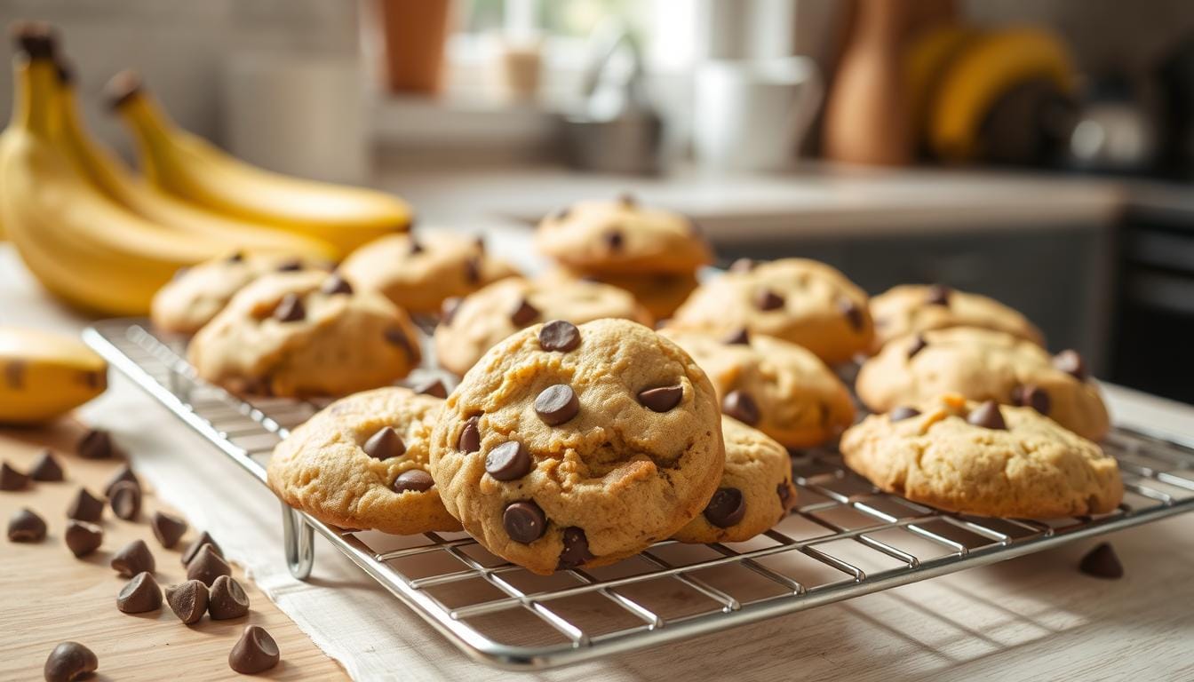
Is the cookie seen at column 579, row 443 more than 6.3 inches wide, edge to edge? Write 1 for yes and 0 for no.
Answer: 0
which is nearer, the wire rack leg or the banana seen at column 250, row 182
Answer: The wire rack leg.
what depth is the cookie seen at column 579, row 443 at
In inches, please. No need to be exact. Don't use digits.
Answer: Seventeen inches.
